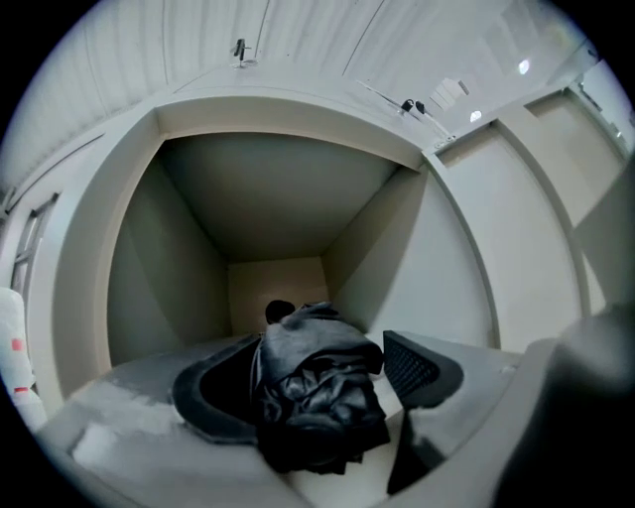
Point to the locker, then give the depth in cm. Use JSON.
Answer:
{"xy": [278, 189], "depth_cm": 17.0}

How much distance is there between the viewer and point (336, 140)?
0.365ft

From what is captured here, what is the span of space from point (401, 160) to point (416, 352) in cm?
17.6

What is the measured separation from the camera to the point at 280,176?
0.152 m

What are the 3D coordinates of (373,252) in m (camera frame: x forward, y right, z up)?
(0.259, 0.096, 0.006)

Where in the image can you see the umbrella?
[318,397]

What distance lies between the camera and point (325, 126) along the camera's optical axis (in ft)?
0.324

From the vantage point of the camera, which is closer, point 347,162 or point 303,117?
point 303,117

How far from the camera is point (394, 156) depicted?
0.428ft

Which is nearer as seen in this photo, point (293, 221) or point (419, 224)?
point (419, 224)

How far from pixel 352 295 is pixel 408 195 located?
232mm

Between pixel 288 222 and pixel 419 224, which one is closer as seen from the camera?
pixel 419 224

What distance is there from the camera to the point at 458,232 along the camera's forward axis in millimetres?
121

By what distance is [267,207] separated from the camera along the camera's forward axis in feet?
0.653

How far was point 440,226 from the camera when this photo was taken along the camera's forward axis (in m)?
0.142

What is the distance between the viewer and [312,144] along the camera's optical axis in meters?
0.121

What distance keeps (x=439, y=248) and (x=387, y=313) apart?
0.464 feet

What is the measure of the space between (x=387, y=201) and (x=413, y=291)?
5.46 inches

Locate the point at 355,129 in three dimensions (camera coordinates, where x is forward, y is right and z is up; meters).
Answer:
(0.104, 0.031, 0.109)
